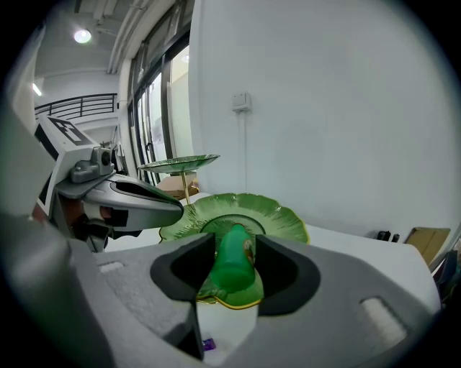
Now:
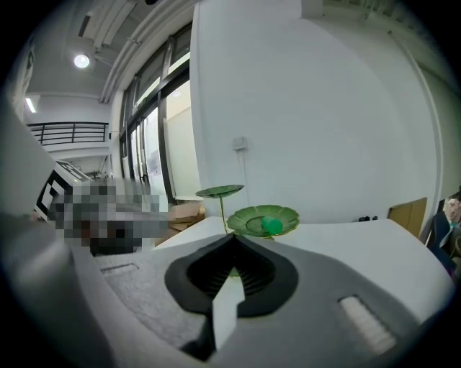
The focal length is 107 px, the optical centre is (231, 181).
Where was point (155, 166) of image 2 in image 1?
[158, 134]
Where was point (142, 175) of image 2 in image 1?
[147, 143]
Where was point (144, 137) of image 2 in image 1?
[149, 104]
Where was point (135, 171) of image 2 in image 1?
[142, 140]
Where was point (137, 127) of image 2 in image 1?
[142, 94]
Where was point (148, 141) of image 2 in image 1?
[153, 108]
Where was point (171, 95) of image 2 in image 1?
[177, 58]
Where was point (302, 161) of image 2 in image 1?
[327, 135]
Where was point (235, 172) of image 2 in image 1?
[233, 140]
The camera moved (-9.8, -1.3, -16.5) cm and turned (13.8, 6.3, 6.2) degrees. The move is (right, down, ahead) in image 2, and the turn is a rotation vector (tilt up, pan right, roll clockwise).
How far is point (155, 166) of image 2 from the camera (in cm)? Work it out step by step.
In image 1: (158, 134)
Lens distortion: too large to triangulate
Estimated depth: about 171.3 cm
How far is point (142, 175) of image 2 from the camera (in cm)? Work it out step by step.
In image 1: (147, 143)
Lens distortion: too large to triangulate
Estimated depth: about 191.6 cm
